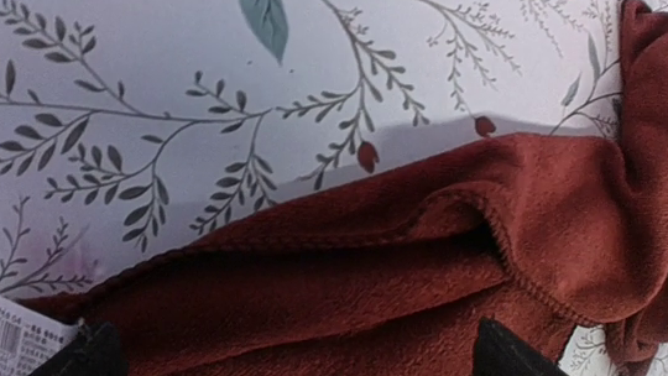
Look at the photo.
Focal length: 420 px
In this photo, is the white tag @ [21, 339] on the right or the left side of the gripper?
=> left
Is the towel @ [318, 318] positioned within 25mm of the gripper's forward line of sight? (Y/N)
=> Y
